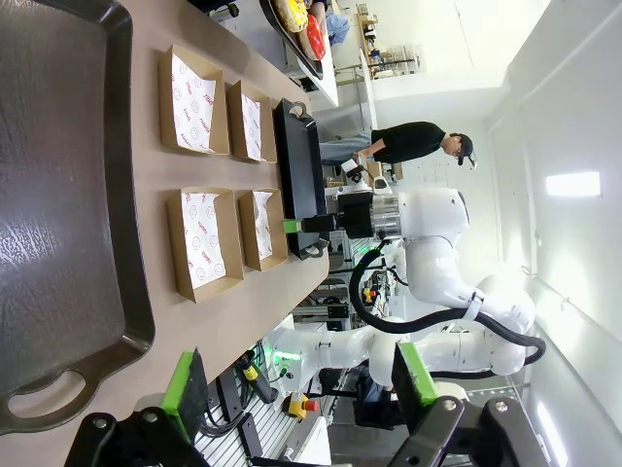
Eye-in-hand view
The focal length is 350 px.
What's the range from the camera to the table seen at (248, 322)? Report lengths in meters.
~0.595 meters.

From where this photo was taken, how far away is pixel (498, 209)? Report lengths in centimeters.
~424.4 centimeters.

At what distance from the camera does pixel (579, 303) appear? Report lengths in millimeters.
~2372 millimeters.

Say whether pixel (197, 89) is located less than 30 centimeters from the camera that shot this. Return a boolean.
False

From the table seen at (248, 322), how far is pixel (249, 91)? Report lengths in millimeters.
~435 millimeters.

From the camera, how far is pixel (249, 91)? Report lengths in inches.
~25.2 inches.

